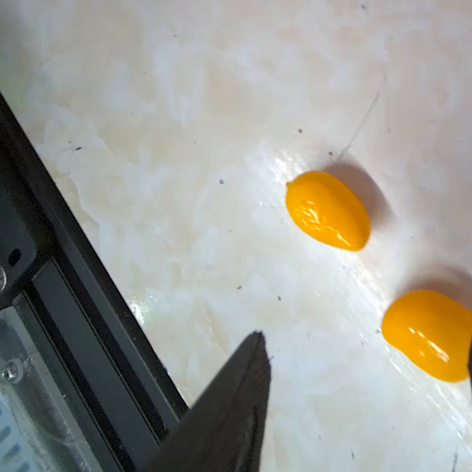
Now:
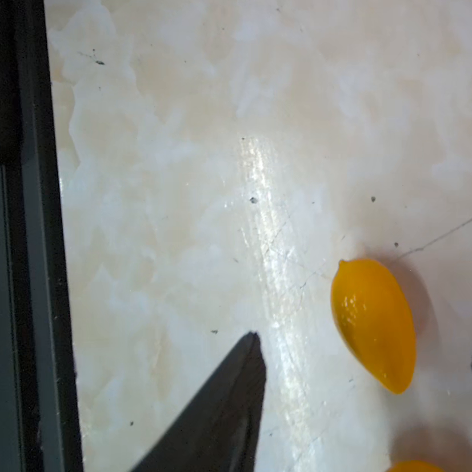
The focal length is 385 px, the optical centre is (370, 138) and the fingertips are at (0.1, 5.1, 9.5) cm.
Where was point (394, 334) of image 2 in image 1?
[347, 215]
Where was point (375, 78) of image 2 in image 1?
[261, 42]
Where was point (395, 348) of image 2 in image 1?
[353, 225]
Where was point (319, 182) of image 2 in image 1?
[258, 142]
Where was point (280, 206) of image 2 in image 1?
[241, 174]
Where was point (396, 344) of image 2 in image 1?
[352, 222]
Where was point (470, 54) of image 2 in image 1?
out of view
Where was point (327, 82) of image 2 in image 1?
[230, 66]
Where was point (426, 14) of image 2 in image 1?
out of view
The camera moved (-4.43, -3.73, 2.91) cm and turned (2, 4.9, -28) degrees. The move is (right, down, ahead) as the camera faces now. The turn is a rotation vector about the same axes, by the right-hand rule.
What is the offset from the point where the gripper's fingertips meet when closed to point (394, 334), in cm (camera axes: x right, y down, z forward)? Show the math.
Same point in image 1: (347, 215)
Lens distortion: small
Without the rotation = (347, 215) rotated by (-2, -4.9, 28) degrees = (277, 201)
Shift in y = 201 - 334 = -133 px
Pixels from centre = 201 - 138 = 63 px
Depth = (focal length · move down - pixels from centre · move ahead) / shift = (385 · (-3.73) - 63 · 2.91) / (-133) = (-1436.05 - 183.33) / (-133) = -1619.38 / (-133) = 12.2 cm
Right of the camera ≈ 0.8 cm
Down from the camera ≈ 5.8 cm
From the fingertips = (right, down, depth) - fingertips = (0.8, 5.8, 12.2) - (0.1, 5.1, 9.5) = (0.7, 0.7, 2.7) cm
Would closing now pinch that exact spot? no
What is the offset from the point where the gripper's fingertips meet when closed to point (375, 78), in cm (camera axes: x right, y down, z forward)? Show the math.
Same point in image 1: (261, 42)
Lens distortion: small
Without the rotation = (261, 42) rotated by (-2, -4.9, 28) degrees = (283, 6)
Shift in x = 283 - 375 = -92 px
Pixels from centre = 283 - 370 = -87 px
Depth = (focal length · move right - pixels from centre · move ahead) / shift = (385 · (-4.43) - (-87) · 2.91) / (-92) = (-1705.55 - (-253.17)) / (-92) = -1452.38 / (-92) = 15.8 cm
Right of the camera ≈ 0.2 cm
Down from the camera ≈ -2.3 cm
From the fingertips = (right, down, depth) - fingertips = (0.2, -2.3, 15.8) - (0.1, 5.1, 9.5) = (0.1, -7.4, 6.3) cm
Would closing now pinch that exact spot? no
